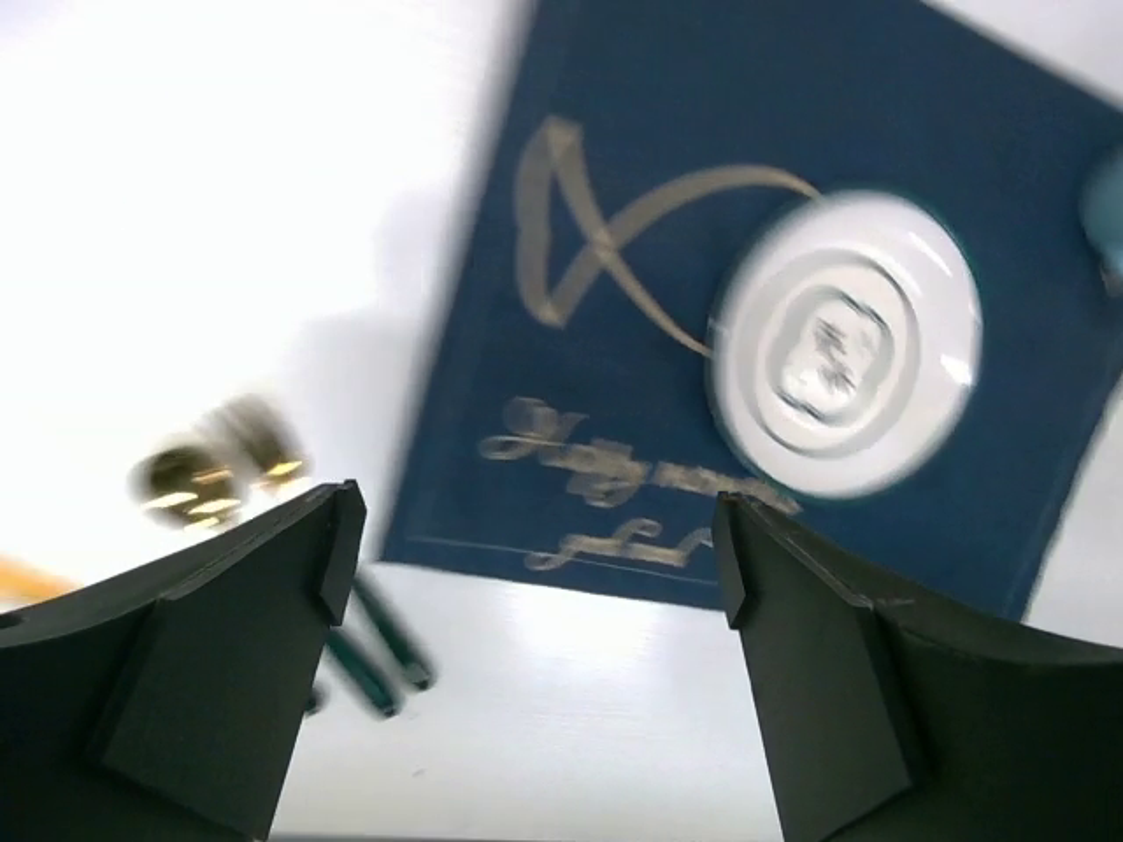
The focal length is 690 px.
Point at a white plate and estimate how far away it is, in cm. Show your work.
Pixel: (848, 328)
Opposite edges: (778, 483), (916, 207)
Size in the image = sqrt((916 - 778)**2 + (483 - 207)**2) = 309 px
Physical size ~ 17.9 cm
Distance from the camera = focal length * physical size / size in the image = 690 * 17.9 / 309 = 40.0 cm
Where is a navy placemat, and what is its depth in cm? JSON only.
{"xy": [571, 463], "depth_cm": 38.1}
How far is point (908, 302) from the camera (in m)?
0.411
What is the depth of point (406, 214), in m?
0.331
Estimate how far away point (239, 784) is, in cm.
10.2
